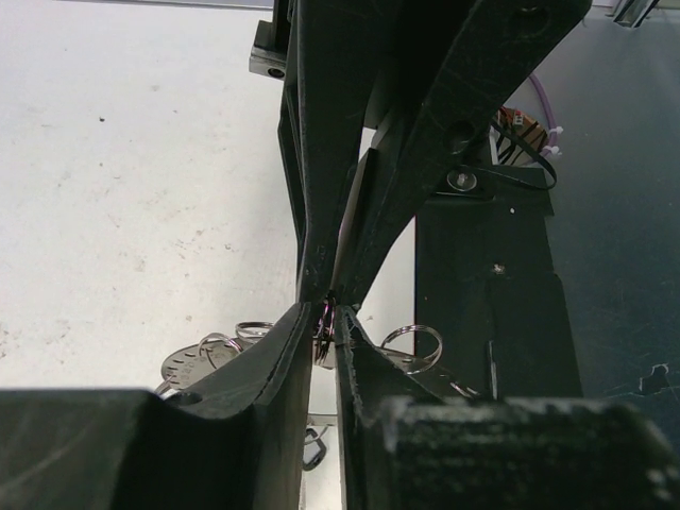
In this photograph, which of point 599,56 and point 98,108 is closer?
point 98,108

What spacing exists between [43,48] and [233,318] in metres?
0.499

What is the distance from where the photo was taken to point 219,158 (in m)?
0.501

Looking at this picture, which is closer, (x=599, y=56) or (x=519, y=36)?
(x=519, y=36)

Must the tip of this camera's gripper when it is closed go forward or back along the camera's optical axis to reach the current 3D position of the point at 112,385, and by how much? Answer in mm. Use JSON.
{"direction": "forward", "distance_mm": 215}

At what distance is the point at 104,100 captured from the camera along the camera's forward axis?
55.3cm

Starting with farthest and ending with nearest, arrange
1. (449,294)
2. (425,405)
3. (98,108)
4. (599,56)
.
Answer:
(599,56), (98,108), (449,294), (425,405)

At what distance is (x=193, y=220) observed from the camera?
45.5 cm

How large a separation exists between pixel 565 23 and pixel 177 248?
39.7 cm

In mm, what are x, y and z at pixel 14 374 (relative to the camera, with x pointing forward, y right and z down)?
(368, -265, 97)

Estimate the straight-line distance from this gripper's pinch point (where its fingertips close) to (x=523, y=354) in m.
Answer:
0.285

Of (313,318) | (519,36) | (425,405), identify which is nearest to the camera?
(425,405)

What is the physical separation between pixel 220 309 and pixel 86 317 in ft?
0.382

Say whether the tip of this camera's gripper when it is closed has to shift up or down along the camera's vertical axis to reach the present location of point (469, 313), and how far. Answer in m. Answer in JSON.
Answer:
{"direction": "down", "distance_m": 0.032}

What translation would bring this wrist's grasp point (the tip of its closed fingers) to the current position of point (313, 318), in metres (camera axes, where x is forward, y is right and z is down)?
(0.008, -0.003, 0.003)

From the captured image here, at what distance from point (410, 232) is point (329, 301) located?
30.3 centimetres

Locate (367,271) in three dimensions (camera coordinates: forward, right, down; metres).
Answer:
(0.149, 0.009, 0.005)

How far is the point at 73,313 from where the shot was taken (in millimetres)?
399

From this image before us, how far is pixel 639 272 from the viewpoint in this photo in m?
0.426

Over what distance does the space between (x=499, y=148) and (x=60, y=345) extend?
47.9 cm

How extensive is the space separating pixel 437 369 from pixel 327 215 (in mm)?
268

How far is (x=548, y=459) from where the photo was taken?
0.101 feet

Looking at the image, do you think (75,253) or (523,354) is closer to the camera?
(523,354)

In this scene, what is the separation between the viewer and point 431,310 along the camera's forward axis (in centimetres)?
40.1

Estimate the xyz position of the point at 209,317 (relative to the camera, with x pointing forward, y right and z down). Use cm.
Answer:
(39.7, -11.3, 5.4)

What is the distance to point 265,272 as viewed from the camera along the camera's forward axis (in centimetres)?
42.2

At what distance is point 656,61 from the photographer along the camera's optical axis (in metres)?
0.609
